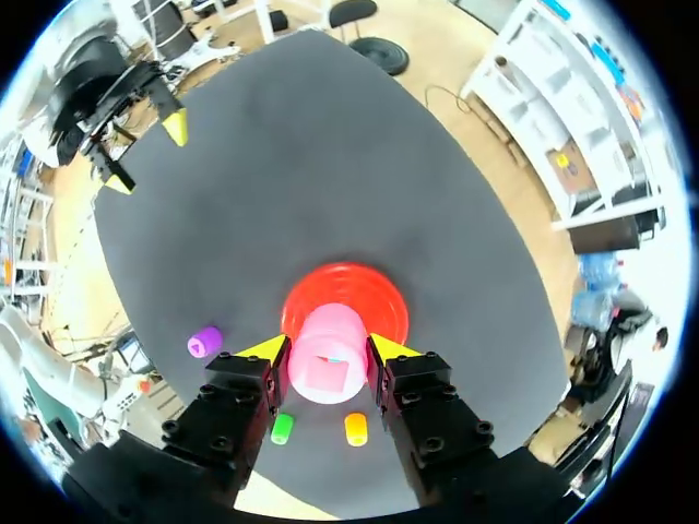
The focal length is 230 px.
> So how far away from us is the surface at x=476, y=138 in this picture in cm? Digits only.
109.2
> Measured from the camera, is the surface at x=473, y=158 farther than the pink cylinder near x=329, y=364? True or false?
True
> Please report how much more distance separates the camera from the surface at x=428, y=325 than from the surface at x=435, y=382. Use cm. Digits only.
23.1
> whats closer to the camera the surface at x=277, y=161 or the surface at x=394, y=418
surface at x=394, y=418
